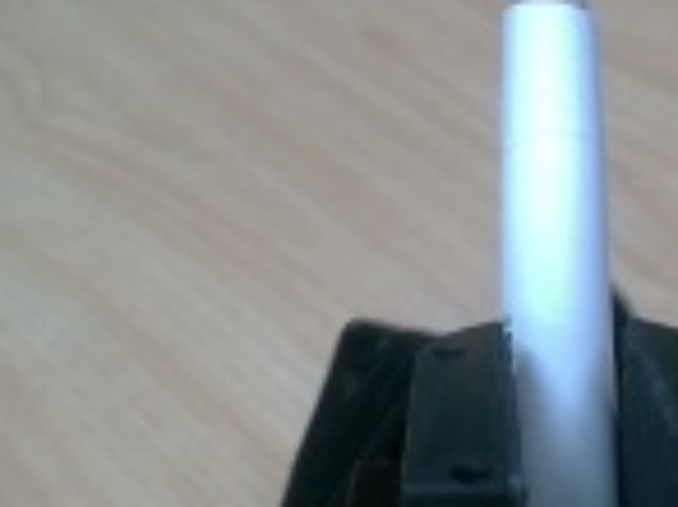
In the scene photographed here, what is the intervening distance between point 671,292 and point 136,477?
160 mm

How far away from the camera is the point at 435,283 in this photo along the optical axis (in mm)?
304

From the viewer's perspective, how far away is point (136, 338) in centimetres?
31.6

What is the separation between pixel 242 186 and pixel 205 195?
13mm

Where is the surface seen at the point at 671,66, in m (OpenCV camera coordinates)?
(0.117, -0.066, 0.350)

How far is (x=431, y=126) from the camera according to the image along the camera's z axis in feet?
1.165

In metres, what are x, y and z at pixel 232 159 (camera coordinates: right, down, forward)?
(-0.036, -0.032, 0.366)

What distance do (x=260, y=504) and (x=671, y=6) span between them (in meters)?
0.241

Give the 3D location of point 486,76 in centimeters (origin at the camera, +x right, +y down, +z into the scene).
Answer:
(5.4, -6.3, 36.7)

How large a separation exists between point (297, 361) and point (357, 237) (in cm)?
5.1

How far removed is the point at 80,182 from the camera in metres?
0.374

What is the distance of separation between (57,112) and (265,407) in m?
0.176

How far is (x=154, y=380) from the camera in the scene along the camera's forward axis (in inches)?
11.90

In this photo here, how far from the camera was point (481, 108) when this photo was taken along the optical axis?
14.01 inches

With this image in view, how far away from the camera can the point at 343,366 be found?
212 mm

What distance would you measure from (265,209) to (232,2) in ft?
0.426

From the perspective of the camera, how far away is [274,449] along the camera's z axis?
275 mm

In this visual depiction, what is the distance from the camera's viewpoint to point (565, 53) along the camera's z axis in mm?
116
